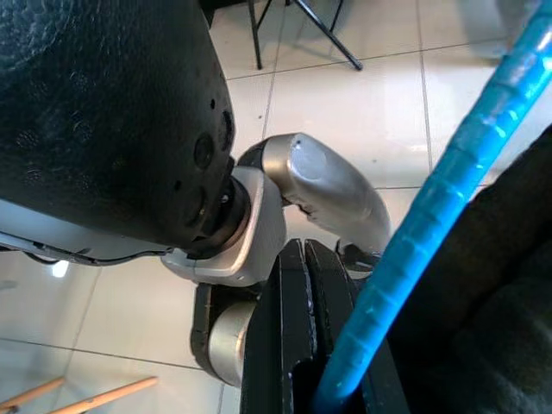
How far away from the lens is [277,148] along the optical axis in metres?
0.420

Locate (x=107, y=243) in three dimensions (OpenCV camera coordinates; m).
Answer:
(-0.092, 0.023, 0.190)

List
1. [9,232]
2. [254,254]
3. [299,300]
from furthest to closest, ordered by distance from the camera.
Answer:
[254,254], [9,232], [299,300]

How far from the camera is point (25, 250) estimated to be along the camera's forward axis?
0.168m

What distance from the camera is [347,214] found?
0.480m

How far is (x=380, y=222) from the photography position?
548 mm

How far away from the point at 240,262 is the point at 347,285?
252mm

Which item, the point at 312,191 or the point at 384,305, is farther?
the point at 312,191

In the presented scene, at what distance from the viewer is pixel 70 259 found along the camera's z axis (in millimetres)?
189

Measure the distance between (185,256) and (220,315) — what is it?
0.074 meters

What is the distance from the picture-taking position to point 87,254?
0.191m

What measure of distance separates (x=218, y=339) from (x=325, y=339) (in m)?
0.301

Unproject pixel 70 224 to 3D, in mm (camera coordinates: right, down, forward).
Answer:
(-95, 11, 161)

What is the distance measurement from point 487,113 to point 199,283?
0.349 meters

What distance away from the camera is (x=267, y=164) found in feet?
1.375

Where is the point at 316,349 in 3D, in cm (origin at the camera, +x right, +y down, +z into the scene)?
(0.8, 2.8, 6.5)

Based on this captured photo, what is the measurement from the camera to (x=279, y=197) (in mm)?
390

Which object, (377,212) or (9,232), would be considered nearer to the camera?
(9,232)

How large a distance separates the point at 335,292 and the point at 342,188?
38.8 centimetres

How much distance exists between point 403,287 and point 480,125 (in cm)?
2.8

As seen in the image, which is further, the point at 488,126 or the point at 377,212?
the point at 377,212

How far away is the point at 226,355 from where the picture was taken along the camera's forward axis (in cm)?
33.1

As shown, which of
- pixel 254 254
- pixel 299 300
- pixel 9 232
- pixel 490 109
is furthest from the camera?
pixel 254 254
